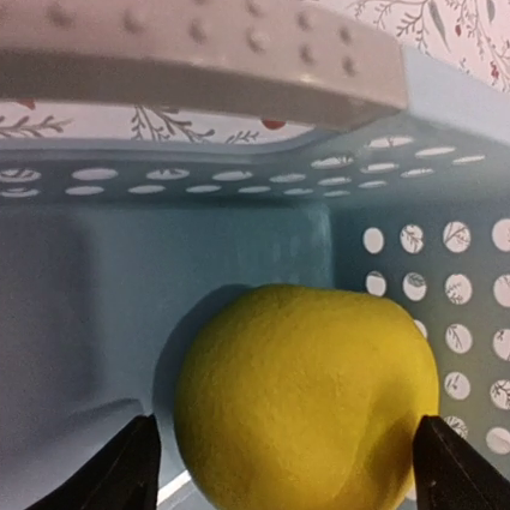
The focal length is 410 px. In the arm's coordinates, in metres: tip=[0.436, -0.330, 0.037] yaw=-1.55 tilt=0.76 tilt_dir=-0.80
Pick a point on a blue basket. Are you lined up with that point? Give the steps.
Blue basket: at (69, 263)
Going straight down, the gripper lands at: (286, 438)
Error right in the picture ≈ -0.046 m
Error up in the picture ≈ 0.043 m
Picture right, in the arm's axes = (cos(yaw), sin(yaw)) = (cos(-1.55), sin(-1.55)) = (0.021, -1.000)
Picture up, in the arm's axes = (-sin(yaw), cos(yaw)) = (1.000, 0.021)
Move = error right × picture right + error up × picture up = -0.046 × (0.021, -1.000) + 0.043 × (1.000, 0.021) = (0.042, 0.047) m
Goal = tip + move = (0.436, -0.330) + (0.042, 0.047) = (0.478, -0.283) m
Length of the move = √(0.042² + 0.047²) = 0.063 m
Lined up (within 0.02 m)? 0.063 ≥ 0.02, so no
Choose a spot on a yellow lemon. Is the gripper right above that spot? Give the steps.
Yellow lemon: at (309, 385)
Going straight down, the gripper lands at: (286, 438)
Error right in the picture ≈ -0.006 m (measured parallel to the ground, though from here the point appears right of the landing spot)
Error up in the picture ≈ 0.019 m
Picture right, in the arm's axes = (cos(yaw), sin(yaw)) = (cos(-1.55), sin(-1.55)) = (0.021, -1.000)
Picture up, in the arm's axes = (-sin(yaw), cos(yaw)) = (1.000, 0.021)
Move = error right × picture right + error up × picture up = -0.006 × (0.021, -1.000) + 0.019 × (1.000, 0.021) = (0.019, 0.006) m
Goal = tip + move = (0.436, -0.330) + (0.019, 0.006) = (0.455, -0.324) m
Length of the move = √(0.019² + 0.006²) = 0.01992 m
Lined up (within 0.02 m)? 0.01992 < 0.02, so yes
